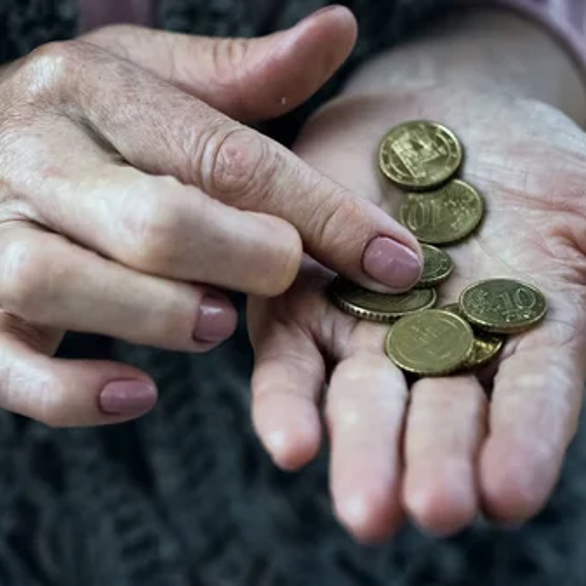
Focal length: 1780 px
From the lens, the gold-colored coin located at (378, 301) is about 415 mm away.
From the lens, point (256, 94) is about 421 mm away.
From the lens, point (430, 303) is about 419 mm away.
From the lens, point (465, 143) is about 456 mm away.
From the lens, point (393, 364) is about 397 mm away.
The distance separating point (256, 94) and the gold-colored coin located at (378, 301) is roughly 57 mm.
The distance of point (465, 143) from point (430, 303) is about 56 mm.
